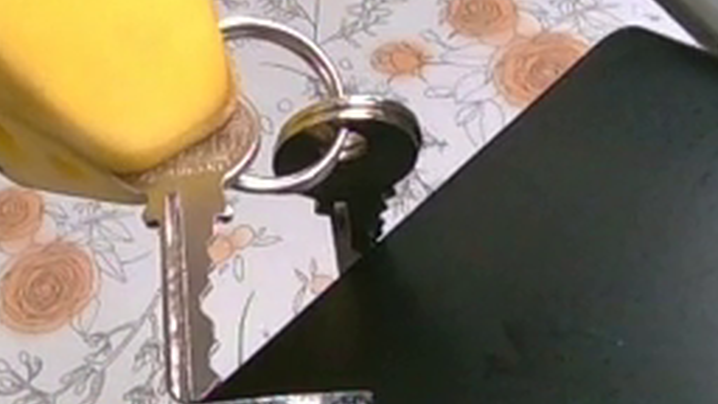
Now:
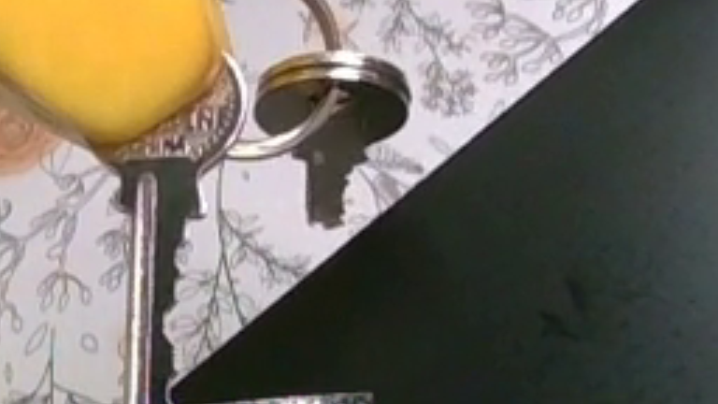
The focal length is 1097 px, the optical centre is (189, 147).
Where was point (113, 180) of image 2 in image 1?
[139, 338]
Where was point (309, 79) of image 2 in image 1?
moved
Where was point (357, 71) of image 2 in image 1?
moved
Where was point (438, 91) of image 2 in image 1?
hidden
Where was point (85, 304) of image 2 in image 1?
out of view
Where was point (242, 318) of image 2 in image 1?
out of view
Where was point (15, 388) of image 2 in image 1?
out of view
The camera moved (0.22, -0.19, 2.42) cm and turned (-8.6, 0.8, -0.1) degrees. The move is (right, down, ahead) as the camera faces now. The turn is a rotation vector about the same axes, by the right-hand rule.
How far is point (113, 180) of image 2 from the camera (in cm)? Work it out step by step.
In image 1: (139, 338)
Lens distortion: small
Corrected for the turn = (139, 338) rotated by (8.6, -0.8, 0.1) degrees = (124, 171)
Disparity in x = 124 − 113 = 11 px
Pixels from centre = 124 − 189 = -65 px
Depth = (focal length × move right − pixels from centre × move ahead) / disparity = (1097 × 0.22 − (-65) × 2.42) / 11 = (241.34 − (-157.3)) / 11 = 398.64 / 11 = 36.2 cm
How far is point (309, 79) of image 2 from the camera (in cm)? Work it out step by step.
In image 1: it moved, so can't triangulate
Estimated depth ≈ 11.3 cm
